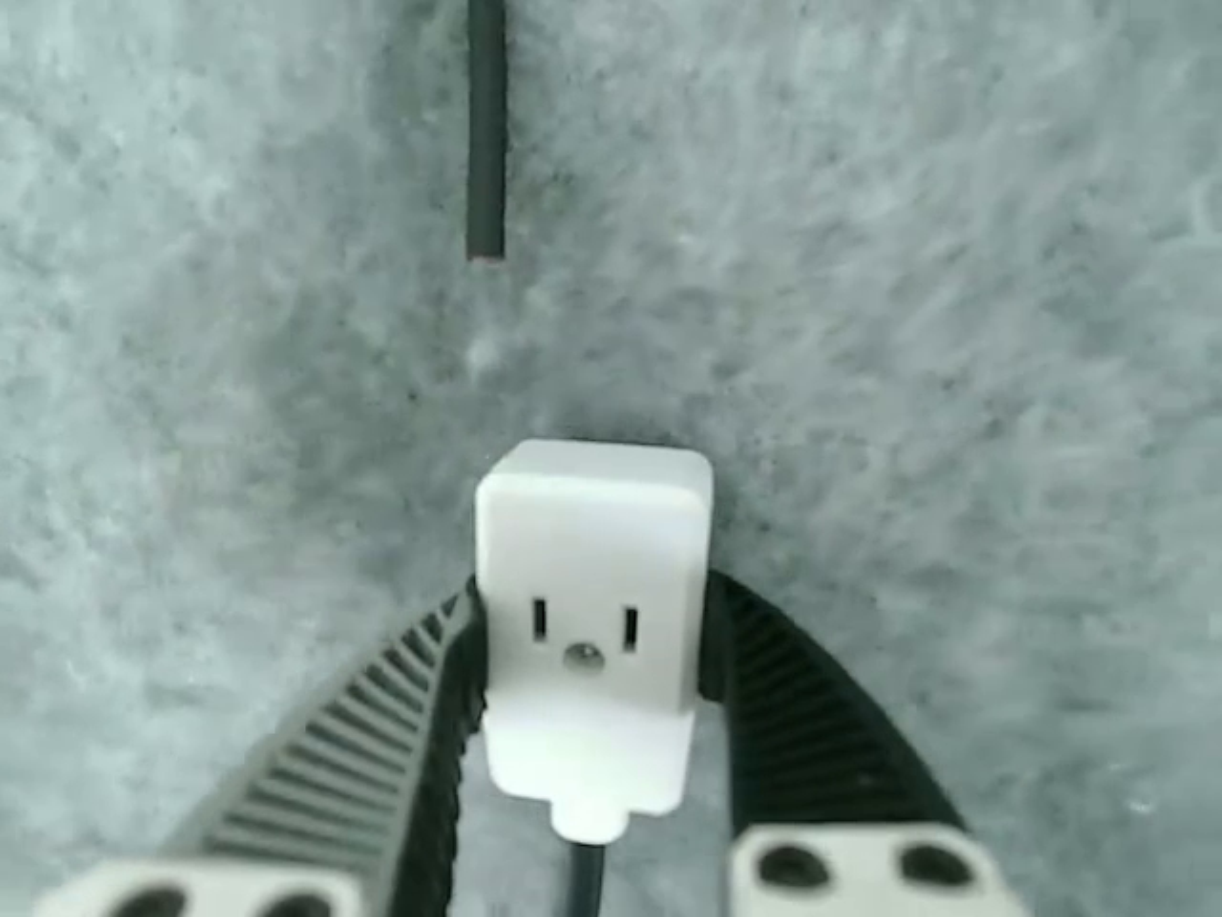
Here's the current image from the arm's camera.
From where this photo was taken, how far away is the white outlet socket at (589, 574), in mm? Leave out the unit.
109

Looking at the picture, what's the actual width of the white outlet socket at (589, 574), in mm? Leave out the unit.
28

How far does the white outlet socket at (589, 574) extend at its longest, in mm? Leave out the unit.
58

